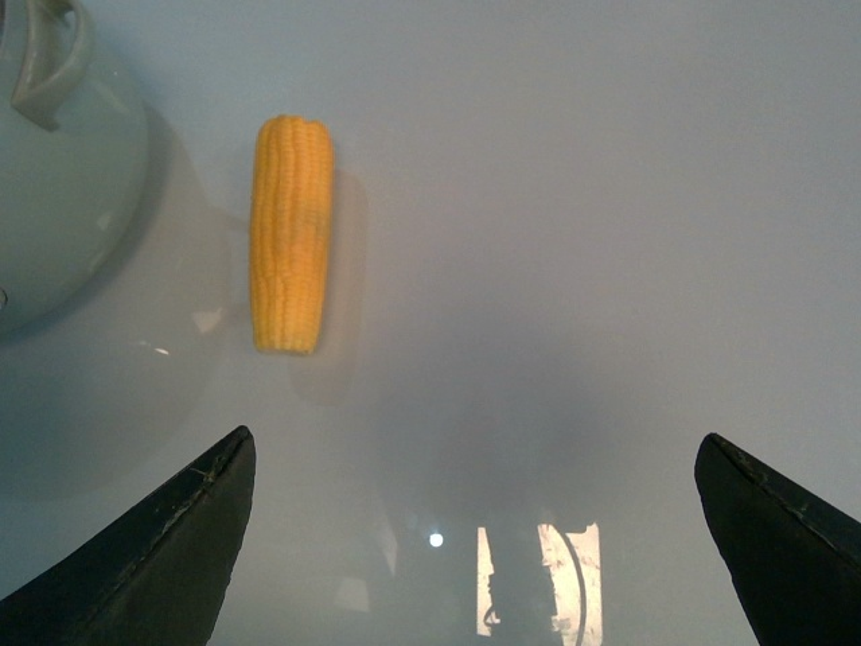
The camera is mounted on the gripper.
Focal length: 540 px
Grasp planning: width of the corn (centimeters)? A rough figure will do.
around 5 cm
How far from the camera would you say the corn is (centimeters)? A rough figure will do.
around 33 cm
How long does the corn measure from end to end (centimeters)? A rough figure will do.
around 15 cm
